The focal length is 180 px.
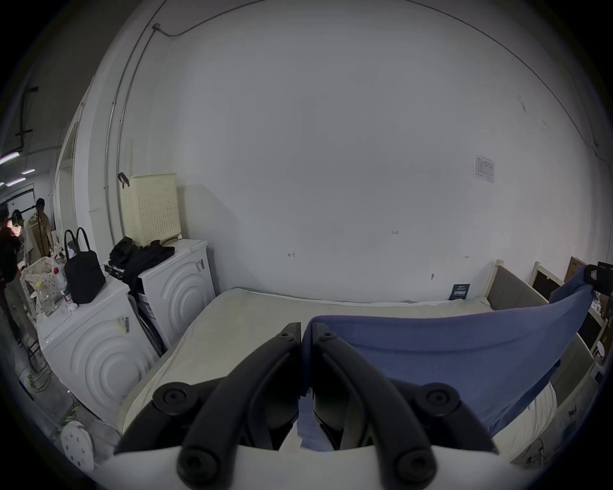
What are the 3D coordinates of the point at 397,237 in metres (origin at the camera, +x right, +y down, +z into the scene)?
(0.555, -0.051, 1.026)

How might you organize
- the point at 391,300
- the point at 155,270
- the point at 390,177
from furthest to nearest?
the point at 391,300, the point at 390,177, the point at 155,270

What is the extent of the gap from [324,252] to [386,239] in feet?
1.282

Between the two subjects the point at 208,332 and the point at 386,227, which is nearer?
the point at 208,332

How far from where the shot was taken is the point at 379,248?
3.501 feet

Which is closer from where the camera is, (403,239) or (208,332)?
(208,332)

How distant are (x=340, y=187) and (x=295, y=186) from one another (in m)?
0.266

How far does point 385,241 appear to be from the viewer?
1047 millimetres

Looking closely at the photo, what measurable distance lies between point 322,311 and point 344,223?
536 millimetres

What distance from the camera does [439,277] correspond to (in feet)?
3.422

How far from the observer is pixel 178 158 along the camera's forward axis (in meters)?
1.121

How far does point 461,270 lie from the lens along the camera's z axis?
3.262ft

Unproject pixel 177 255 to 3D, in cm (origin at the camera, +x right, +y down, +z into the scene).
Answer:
(-74.5, 5.7, 87.6)

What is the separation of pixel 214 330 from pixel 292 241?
706 millimetres

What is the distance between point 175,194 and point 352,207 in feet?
3.982

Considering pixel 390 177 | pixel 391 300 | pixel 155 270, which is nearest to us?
pixel 155 270

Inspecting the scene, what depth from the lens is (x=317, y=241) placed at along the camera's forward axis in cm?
112.8

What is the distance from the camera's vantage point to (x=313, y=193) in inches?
41.01

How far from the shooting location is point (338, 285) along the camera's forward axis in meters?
1.190

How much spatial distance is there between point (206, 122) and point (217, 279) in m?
1.249

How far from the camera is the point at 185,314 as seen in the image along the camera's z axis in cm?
90.5

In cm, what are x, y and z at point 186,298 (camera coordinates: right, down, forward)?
(-74.0, 32.3, 93.4)

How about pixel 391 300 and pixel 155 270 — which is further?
pixel 391 300
